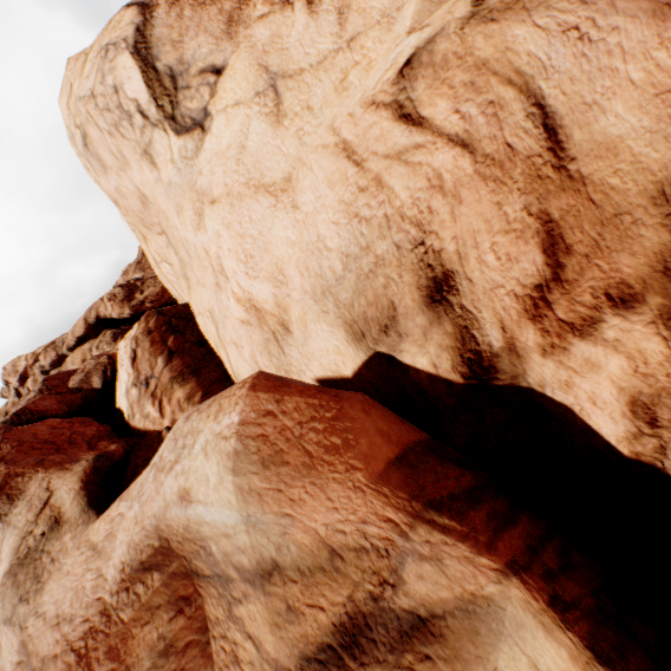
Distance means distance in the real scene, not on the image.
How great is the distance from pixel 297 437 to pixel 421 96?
3567 mm

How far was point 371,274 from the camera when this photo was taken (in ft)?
13.6

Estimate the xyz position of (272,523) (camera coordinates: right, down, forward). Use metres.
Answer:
(-0.56, 1.68, 3.44)

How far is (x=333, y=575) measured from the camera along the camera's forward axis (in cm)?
337

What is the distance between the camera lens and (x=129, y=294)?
1215 inches

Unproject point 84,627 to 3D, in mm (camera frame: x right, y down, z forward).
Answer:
(-2725, 3176, 4276)

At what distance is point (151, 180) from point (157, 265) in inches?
148

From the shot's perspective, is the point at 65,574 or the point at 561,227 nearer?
the point at 561,227

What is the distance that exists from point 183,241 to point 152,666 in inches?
243

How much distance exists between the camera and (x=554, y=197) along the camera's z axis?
3233 mm

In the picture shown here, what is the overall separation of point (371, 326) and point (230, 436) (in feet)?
5.93

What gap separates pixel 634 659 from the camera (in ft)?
8.34

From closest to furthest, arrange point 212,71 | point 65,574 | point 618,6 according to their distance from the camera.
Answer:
1. point 618,6
2. point 65,574
3. point 212,71

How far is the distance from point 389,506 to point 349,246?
2.73m

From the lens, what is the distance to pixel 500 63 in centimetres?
338

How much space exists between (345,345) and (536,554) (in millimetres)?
2815

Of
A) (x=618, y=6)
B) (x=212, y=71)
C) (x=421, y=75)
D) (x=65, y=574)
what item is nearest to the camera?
(x=618, y=6)

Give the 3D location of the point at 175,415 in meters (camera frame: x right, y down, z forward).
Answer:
(-3.27, 1.62, 7.89)

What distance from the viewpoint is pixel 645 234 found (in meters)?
2.97

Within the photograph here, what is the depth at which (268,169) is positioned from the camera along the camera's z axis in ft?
18.9

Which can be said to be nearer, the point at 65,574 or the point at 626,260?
the point at 626,260

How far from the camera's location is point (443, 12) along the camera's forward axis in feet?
13.4

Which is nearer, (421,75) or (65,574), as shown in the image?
(421,75)
